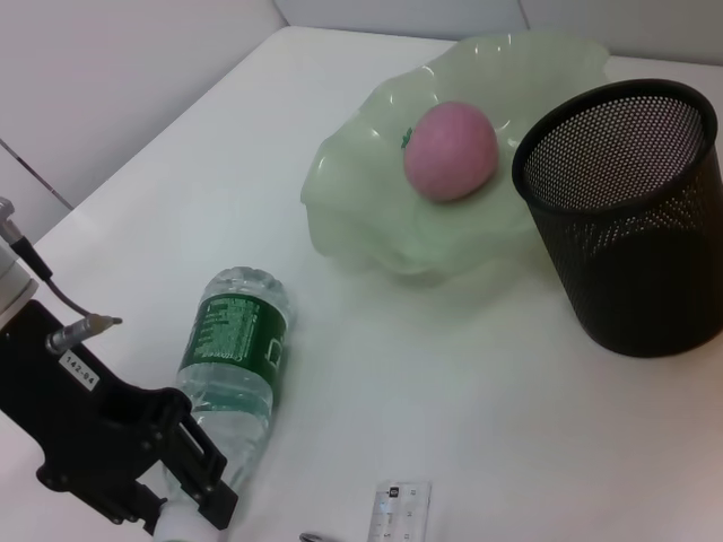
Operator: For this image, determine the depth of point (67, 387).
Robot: approximately 12.3 in
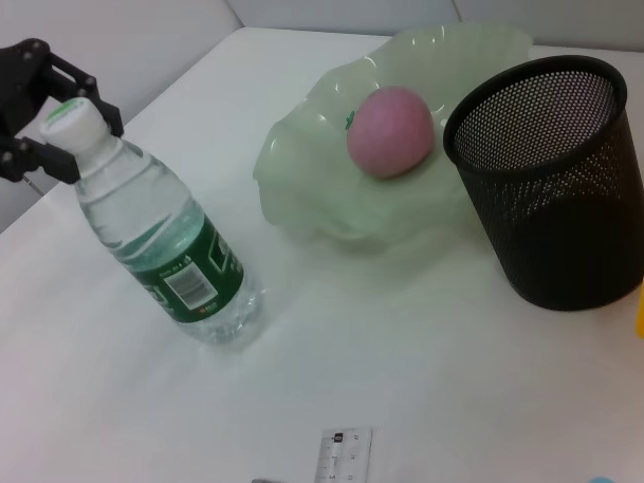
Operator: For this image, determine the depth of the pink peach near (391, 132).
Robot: approximately 17.7 in
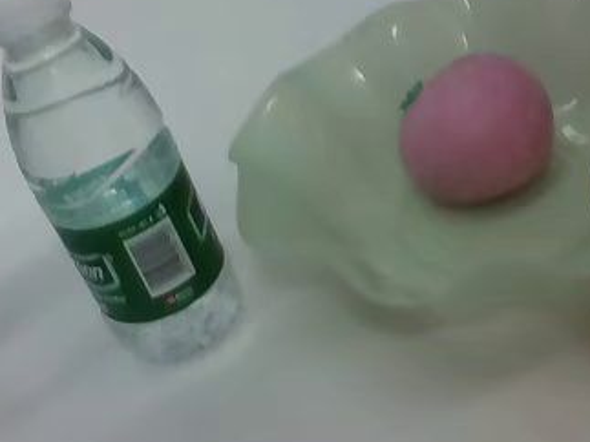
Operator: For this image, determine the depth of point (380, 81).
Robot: approximately 20.9 in
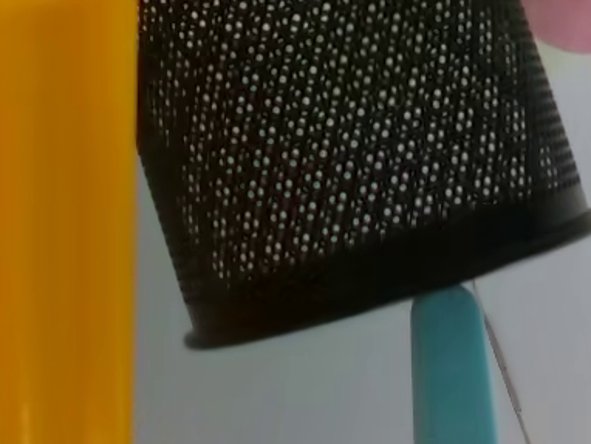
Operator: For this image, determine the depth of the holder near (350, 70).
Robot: approximately 6.0 in
